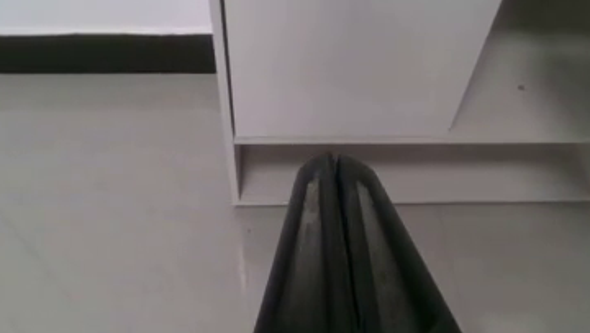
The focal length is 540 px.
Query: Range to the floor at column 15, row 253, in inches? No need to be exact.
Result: 28
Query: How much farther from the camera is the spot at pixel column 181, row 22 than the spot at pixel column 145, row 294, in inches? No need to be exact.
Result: 7
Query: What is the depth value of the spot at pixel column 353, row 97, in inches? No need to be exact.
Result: 24
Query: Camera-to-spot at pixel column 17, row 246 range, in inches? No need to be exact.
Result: 28
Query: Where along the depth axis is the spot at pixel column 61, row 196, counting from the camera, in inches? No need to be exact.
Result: 30
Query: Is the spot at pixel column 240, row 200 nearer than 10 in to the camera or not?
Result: nope
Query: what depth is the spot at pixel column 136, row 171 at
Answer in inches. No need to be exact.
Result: 32
